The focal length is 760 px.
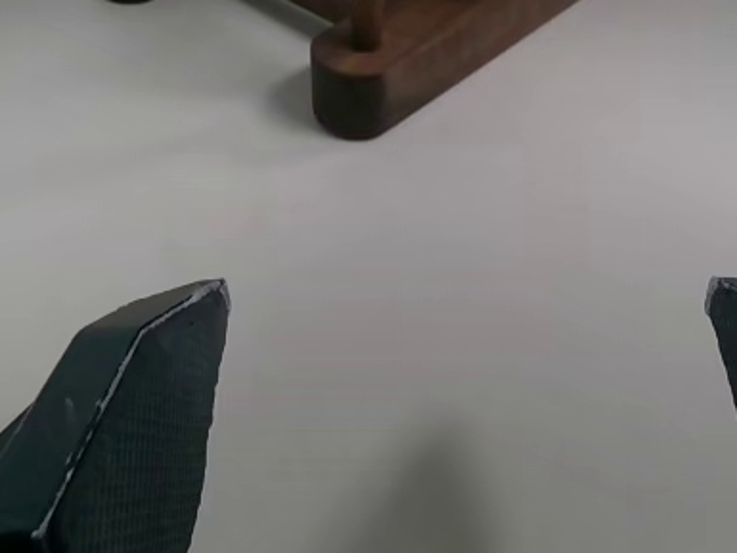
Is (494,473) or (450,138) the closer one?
(494,473)

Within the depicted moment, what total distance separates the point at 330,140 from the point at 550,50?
77mm

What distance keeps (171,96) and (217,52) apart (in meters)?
0.02

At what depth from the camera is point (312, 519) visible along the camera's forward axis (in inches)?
4.84

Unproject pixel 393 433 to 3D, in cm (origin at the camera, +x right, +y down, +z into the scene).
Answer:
(0.5, 2.8, 13.4)

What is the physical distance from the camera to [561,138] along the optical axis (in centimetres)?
19.3

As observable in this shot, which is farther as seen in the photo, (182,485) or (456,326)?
(456,326)

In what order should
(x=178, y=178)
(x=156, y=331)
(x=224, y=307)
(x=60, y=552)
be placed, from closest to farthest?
(x=60, y=552) < (x=156, y=331) < (x=224, y=307) < (x=178, y=178)

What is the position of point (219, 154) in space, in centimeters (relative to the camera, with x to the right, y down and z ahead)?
(-3.6, -3.0, 18.4)

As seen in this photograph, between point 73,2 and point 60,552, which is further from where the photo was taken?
point 73,2

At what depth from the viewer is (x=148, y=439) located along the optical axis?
76 millimetres

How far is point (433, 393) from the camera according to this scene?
0.459 ft

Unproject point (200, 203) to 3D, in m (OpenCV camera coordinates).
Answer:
(-0.038, -0.017, 0.172)

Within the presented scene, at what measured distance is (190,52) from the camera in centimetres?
21.2

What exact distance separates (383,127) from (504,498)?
98mm

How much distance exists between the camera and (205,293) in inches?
3.80

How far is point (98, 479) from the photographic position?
0.215ft

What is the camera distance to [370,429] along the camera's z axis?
0.441 feet

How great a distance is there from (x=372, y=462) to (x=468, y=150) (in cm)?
8.9

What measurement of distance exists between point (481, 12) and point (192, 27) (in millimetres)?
85

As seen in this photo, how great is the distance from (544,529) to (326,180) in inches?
3.68

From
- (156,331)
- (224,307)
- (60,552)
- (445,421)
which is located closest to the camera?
(60,552)

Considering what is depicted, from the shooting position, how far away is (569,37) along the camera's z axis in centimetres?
22.4
